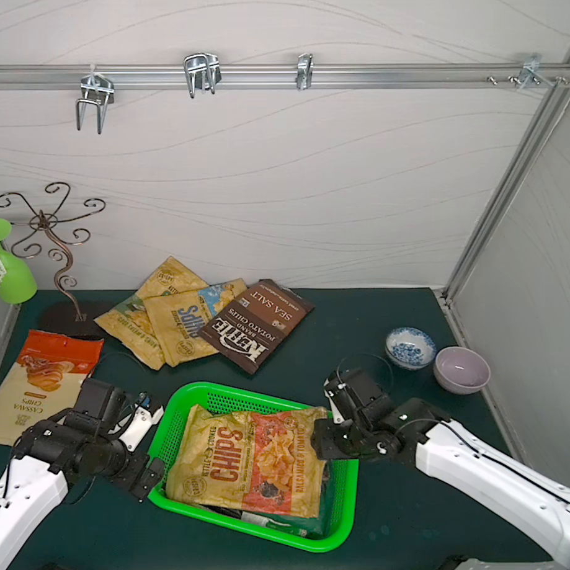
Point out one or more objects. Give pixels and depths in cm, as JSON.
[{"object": "brown Kettle sea salt bag", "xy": [252, 328], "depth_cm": 113.4}, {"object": "gold chips bag", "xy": [170, 287], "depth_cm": 123.3}, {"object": "brown metal scroll stand", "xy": [59, 316], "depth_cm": 116.5}, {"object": "green plastic goblet", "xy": [17, 286], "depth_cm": 97.9}, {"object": "yellow blue chips bag", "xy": [162, 333], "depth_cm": 111.6}]
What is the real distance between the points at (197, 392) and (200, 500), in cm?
21.6
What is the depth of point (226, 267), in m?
1.23
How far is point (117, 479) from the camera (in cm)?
69.3
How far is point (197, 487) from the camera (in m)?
0.85
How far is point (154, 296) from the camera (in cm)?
122.0
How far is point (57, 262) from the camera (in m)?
1.01
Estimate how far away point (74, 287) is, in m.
1.07
